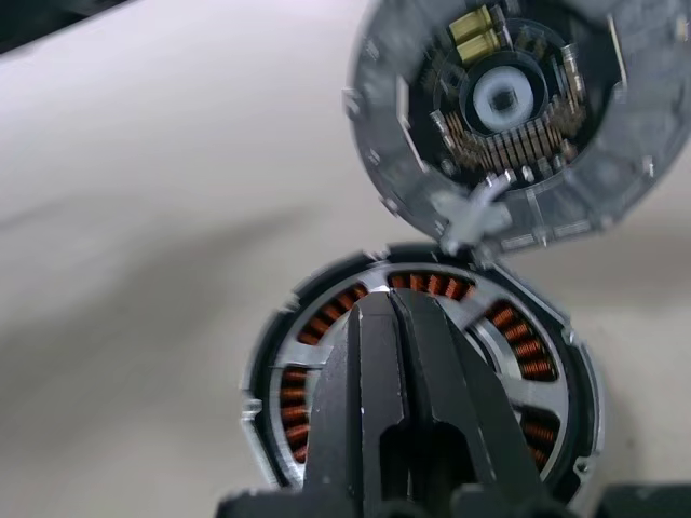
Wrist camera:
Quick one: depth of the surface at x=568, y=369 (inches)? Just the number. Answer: 4.1
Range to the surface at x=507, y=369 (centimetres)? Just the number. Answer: 10.7
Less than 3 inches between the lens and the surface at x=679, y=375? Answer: No.
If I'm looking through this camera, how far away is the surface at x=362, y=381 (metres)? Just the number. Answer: 0.068
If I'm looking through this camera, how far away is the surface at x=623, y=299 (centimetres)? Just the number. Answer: 13.9
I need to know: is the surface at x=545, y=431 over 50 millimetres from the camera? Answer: Yes.
